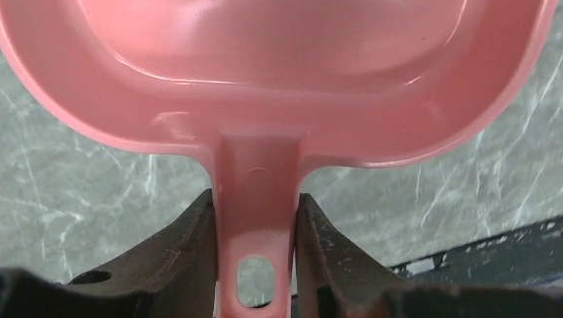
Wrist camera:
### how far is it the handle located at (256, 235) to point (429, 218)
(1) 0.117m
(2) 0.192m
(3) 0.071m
2

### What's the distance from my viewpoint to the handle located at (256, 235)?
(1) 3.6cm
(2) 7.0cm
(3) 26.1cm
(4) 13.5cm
4

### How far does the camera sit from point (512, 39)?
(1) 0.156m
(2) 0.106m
2

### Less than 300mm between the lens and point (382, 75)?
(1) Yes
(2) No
1

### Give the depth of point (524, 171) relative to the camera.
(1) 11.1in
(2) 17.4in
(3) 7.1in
1

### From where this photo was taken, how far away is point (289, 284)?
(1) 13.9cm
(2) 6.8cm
1

